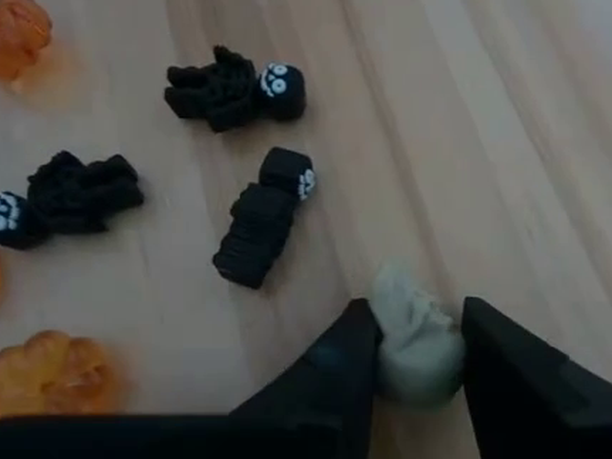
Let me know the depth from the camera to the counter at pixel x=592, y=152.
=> 11.6 cm
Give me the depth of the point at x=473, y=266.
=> 11.1 cm
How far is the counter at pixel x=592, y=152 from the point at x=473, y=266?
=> 4.7 cm
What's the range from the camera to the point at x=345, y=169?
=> 12.1 cm
